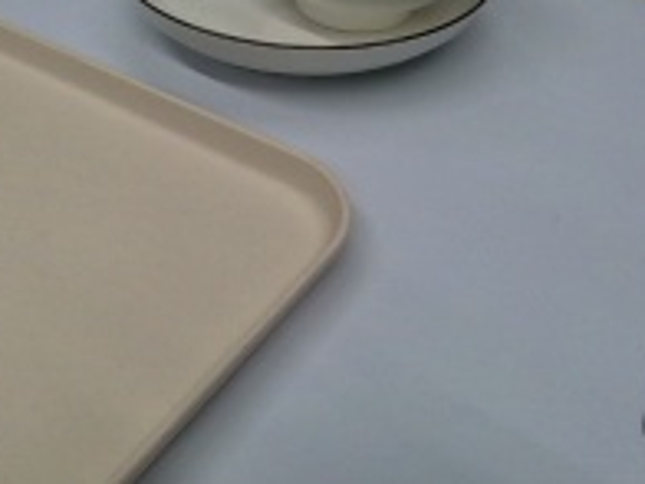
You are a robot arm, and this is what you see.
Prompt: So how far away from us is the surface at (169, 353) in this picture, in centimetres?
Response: Its depth is about 20.9 cm.

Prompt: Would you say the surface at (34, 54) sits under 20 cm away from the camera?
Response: No.

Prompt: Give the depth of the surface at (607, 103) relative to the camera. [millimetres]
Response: Depth: 324 mm.

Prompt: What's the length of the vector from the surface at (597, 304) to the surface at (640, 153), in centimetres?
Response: It's about 8.9 cm.

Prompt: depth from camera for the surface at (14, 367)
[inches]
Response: It's about 7.9 in away.

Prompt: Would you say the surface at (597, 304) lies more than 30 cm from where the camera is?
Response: No.

